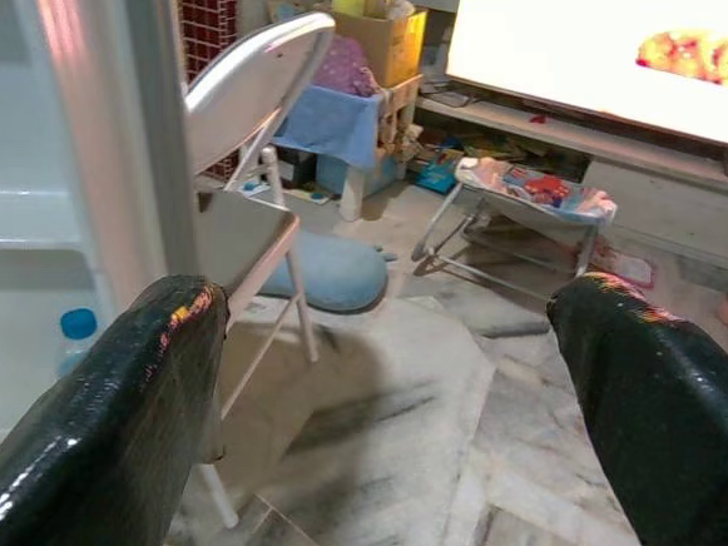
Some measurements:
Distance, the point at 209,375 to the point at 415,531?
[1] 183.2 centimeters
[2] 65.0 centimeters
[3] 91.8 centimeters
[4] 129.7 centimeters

[3] 91.8 centimeters

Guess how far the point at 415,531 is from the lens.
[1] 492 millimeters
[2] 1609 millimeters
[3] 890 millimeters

[3] 890 millimeters

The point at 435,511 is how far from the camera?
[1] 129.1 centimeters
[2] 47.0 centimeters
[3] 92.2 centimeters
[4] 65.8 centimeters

[3] 92.2 centimeters

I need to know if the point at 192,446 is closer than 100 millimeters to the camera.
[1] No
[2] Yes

[2] Yes

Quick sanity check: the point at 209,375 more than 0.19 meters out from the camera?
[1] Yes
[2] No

[2] No

